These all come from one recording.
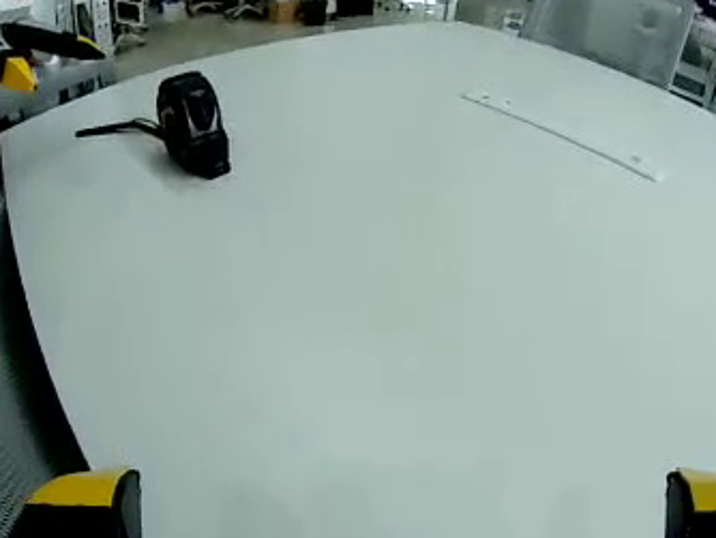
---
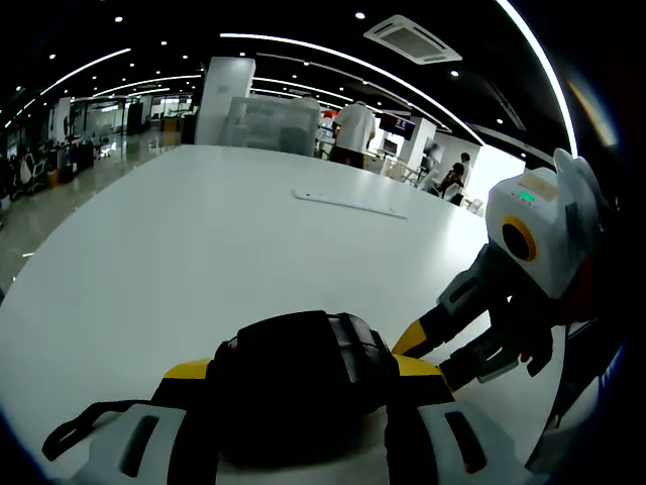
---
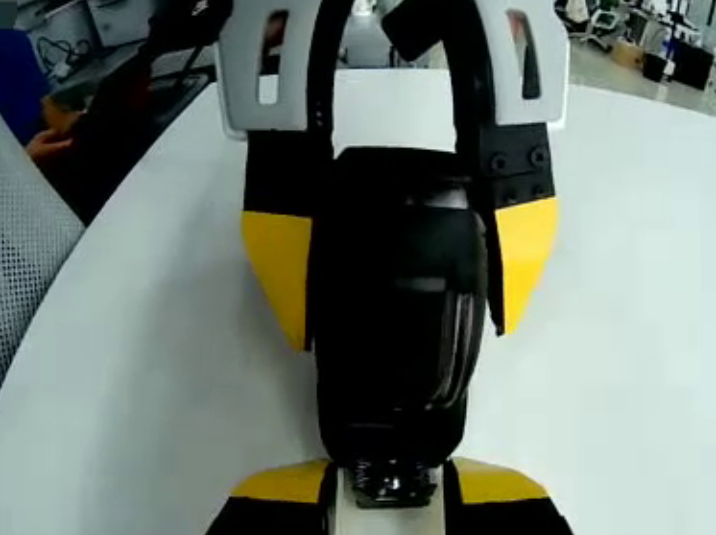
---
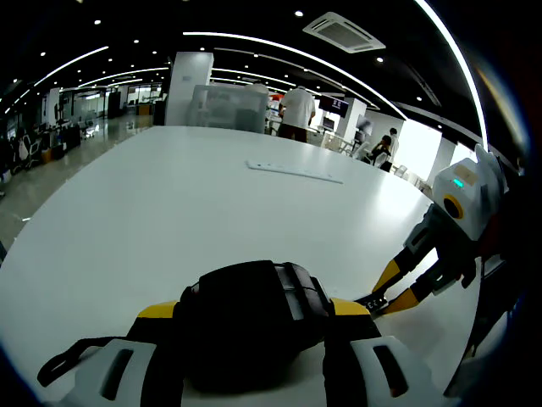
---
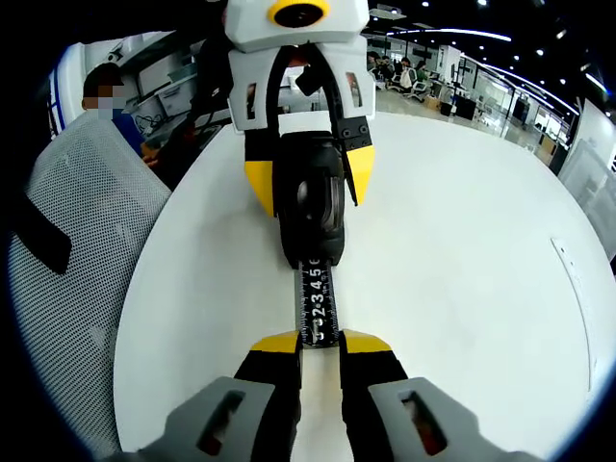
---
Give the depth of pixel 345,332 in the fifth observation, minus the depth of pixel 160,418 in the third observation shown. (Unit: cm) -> -3.8 centimeters.
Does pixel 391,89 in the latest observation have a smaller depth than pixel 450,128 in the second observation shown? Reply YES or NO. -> YES.
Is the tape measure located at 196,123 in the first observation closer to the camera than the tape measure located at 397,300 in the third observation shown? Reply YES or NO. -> NO.
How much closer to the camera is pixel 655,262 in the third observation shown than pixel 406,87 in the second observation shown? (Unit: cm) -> 337.5 centimeters.
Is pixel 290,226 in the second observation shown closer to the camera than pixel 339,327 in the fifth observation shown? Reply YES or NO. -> NO.
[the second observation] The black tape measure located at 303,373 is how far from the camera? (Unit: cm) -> 6.2 centimeters.
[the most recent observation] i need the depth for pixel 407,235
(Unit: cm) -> 17.6 centimeters.
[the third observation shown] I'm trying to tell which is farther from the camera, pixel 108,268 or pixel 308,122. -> Pixel 108,268.
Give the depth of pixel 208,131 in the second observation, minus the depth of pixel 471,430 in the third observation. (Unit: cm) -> 375.7 centimeters.
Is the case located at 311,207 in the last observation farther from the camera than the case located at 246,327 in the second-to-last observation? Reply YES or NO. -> YES.
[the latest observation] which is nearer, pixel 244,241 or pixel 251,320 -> Pixel 251,320.
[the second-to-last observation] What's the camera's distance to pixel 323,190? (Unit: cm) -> 40.8 centimeters.
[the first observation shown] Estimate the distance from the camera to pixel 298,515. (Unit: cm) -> 18.7 centimeters.
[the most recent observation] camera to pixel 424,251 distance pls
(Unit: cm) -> 16.3 centimeters.
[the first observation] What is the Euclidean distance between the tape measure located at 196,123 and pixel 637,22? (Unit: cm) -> 114.2 centimeters.
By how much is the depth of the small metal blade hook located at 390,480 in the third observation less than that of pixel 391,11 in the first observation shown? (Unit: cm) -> 433.7 centimeters.
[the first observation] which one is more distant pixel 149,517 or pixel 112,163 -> Pixel 112,163.
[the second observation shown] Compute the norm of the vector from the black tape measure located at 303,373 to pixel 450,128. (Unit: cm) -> 730.3 centimeters.
